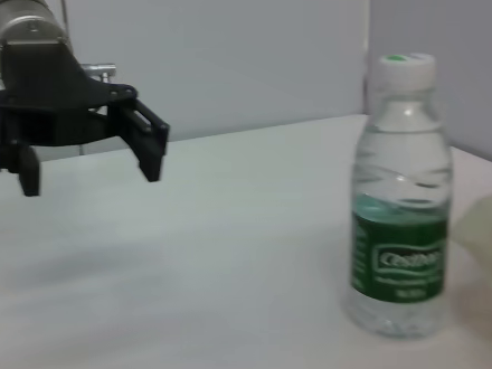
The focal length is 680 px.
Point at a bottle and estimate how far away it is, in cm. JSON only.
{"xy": [401, 190], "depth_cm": 41.0}
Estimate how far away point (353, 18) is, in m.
0.93
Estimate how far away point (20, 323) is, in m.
0.49
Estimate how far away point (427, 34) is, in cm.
80.6
